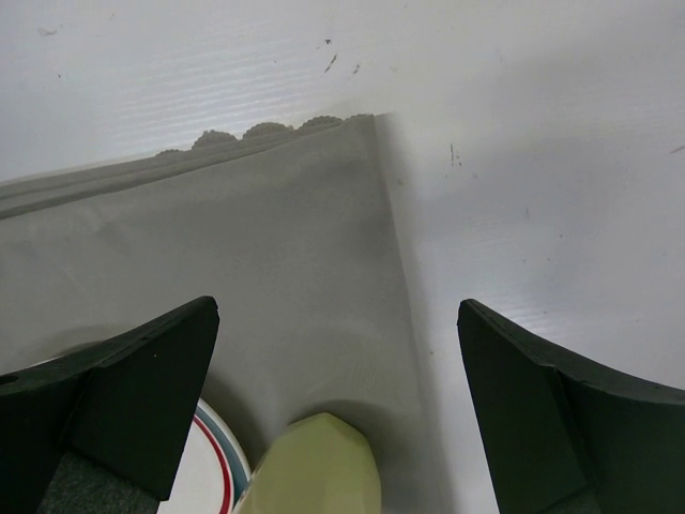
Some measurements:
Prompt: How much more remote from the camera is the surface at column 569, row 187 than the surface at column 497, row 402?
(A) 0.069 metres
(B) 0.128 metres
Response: B

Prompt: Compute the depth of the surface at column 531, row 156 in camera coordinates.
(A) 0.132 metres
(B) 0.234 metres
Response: B

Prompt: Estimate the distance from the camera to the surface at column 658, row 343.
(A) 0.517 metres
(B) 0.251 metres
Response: B

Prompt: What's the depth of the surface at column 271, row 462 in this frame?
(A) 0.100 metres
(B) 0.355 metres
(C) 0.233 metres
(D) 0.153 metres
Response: C

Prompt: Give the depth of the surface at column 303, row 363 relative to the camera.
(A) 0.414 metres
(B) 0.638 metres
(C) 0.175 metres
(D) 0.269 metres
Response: D

